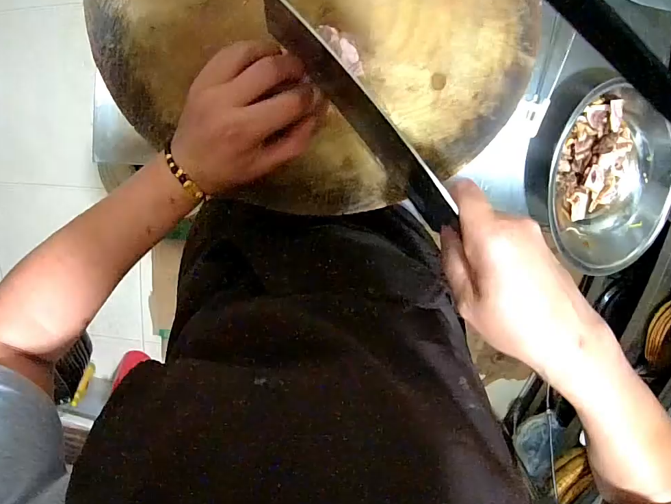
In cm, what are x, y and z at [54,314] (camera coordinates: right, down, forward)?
(-20.1, 4.4, 25.1)

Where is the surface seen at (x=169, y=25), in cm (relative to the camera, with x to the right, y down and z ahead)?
(-13.0, -18.9, 28.9)

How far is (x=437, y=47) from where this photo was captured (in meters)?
0.336

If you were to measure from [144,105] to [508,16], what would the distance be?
340mm

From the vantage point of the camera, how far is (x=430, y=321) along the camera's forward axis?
0.947 feet

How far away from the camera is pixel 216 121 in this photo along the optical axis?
0.883ft

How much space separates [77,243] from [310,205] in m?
0.207

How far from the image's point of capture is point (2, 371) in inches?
7.95

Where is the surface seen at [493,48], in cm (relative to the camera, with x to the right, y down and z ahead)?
(15.2, -18.9, 34.0)

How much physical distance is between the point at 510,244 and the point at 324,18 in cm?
23.8

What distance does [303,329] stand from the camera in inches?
10.31

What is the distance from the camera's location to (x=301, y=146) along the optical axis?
307mm

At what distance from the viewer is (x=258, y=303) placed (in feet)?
0.979

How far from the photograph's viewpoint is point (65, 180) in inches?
49.60

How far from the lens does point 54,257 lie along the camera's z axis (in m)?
0.256
